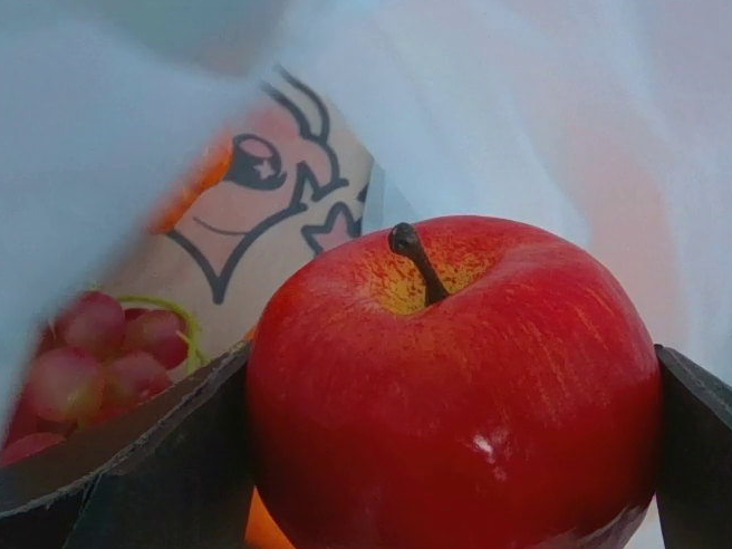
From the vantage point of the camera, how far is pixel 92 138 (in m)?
0.257

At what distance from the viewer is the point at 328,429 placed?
108 mm

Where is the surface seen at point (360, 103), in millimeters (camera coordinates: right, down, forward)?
(-1, -71, 305)

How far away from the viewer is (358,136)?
0.298 m

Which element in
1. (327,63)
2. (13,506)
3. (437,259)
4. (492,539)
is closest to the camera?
(13,506)

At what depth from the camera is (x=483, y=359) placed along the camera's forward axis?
0.338 feet

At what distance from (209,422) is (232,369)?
0.017m

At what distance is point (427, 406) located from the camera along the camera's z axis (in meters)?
0.101

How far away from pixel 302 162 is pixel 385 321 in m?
0.179

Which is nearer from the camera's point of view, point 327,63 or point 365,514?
point 365,514

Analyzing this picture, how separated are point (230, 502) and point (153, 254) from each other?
0.462 feet

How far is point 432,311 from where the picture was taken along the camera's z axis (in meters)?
0.112

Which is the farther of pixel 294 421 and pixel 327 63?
pixel 327 63

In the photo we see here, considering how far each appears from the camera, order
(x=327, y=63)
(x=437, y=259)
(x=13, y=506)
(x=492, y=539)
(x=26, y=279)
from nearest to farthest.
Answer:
(x=13, y=506), (x=492, y=539), (x=437, y=259), (x=26, y=279), (x=327, y=63)

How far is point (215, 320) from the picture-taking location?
0.248 metres

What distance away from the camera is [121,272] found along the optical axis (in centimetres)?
24.3

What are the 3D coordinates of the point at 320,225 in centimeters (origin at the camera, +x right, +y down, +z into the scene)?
(-1.6, -1.8, 27.7)

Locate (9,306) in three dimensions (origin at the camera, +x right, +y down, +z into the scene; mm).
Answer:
(-104, 9, 228)

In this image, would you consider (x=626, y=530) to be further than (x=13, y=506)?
Yes

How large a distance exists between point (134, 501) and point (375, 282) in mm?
52

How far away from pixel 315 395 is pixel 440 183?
20.9cm

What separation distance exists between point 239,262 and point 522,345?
168mm

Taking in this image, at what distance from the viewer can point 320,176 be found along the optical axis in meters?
0.284
